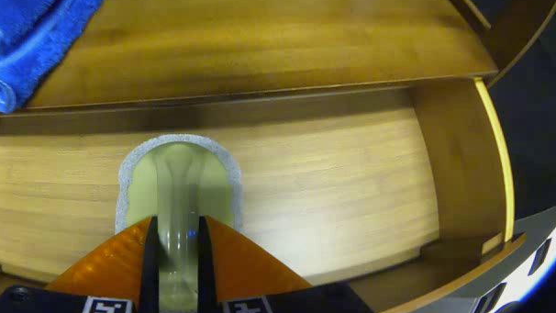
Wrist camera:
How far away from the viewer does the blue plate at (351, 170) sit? no blue plate in view
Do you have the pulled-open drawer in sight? yes
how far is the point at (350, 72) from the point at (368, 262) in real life approximately 20.3 cm
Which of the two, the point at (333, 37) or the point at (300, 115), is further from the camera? the point at (300, 115)
